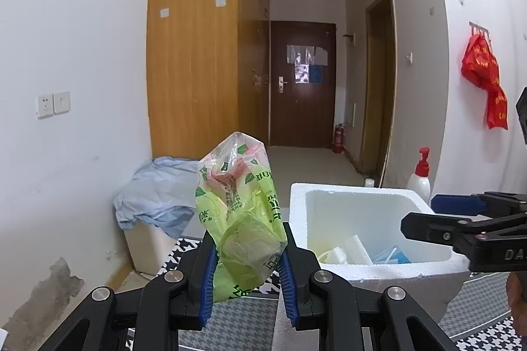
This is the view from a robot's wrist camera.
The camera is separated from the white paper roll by 11.3 inches.
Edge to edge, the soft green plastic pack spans 1.4 inches.
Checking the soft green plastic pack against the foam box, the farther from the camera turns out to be the foam box.
